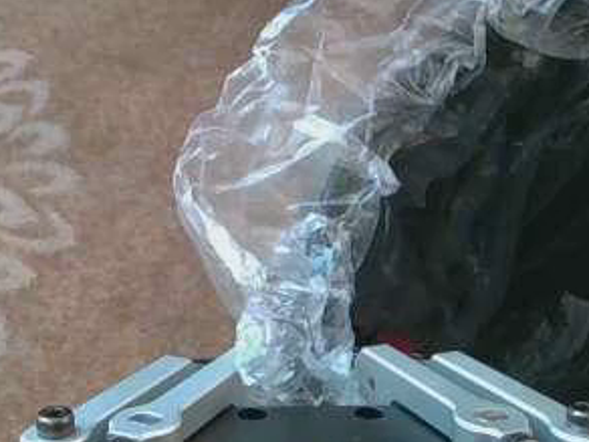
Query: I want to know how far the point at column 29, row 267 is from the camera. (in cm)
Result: Around 55.9 centimetres
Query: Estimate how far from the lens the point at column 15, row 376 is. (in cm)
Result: Around 50.9 centimetres
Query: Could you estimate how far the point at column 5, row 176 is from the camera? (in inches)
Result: Around 23.6 inches
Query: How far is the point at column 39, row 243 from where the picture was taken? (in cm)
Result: Around 57.4 centimetres
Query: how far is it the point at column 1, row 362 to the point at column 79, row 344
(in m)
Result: Around 0.052 metres
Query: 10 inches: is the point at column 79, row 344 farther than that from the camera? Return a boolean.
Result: True
